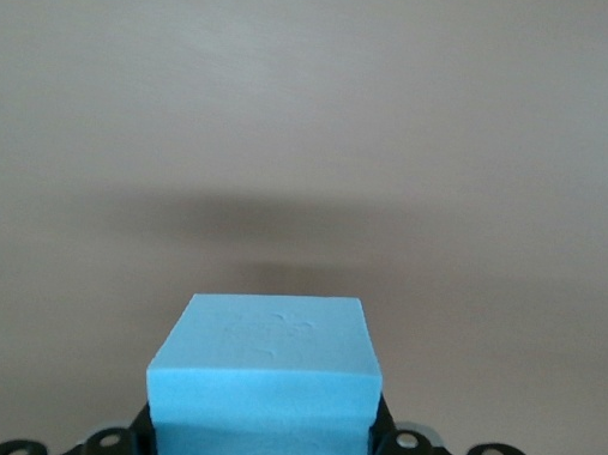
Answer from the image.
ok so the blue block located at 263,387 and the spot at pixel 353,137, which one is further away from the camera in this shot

The spot at pixel 353,137, by depth.

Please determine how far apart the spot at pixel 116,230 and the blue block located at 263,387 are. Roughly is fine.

0.23 metres

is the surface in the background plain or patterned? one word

plain

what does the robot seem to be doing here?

holding a blue block

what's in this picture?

a light blue block sits between the black parts of a gripper at the bottom of the frame, in front of a plain greyish surface with a soft dark shadow on it.

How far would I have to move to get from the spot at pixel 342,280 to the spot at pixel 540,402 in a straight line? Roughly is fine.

Looks like 0.20 metres.

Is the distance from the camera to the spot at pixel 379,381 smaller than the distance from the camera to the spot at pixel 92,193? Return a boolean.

True

